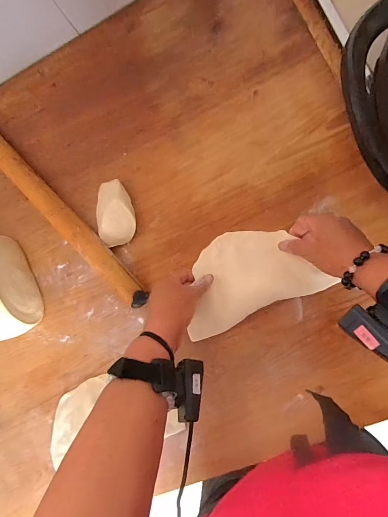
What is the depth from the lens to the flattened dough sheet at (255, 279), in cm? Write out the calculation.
Edge pixels: (191, 340), (338, 278)
Real size across the line of sight ≈ 23.3 cm
Size in pixels = √((338 − 191)² + (340 − 278)²) = 160 px
Focal length ≈ 320 px
Depth = focal length × real size ÷ size in pixels = 320 × 23.3 ÷ 160 = 46.6 cm
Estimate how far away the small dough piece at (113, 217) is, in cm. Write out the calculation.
Edge pixels: (111, 180), (121, 245)
Real size across the line of sight ≈ 10.4 cm
Size in pixels = √((121 − 111)² + (245 − 180)²) = 66 px
Depth = focal length × real size ÷ size in pixels = 320 × 10.4 ÷ 66 = 50.4 cm
